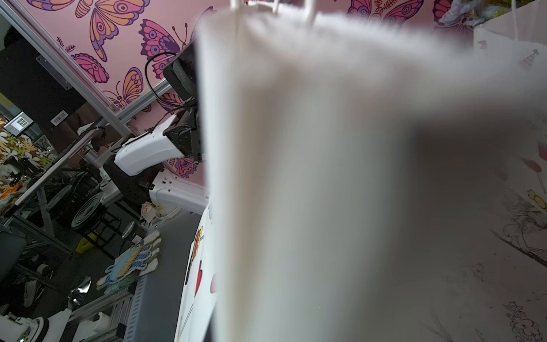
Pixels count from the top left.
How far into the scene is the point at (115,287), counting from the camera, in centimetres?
73.6 cm
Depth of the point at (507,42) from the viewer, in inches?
13.3 in
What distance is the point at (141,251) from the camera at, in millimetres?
821 mm
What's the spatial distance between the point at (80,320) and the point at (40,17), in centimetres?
77.5 cm
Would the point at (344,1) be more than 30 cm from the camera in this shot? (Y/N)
Y
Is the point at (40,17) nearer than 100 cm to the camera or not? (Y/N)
Y
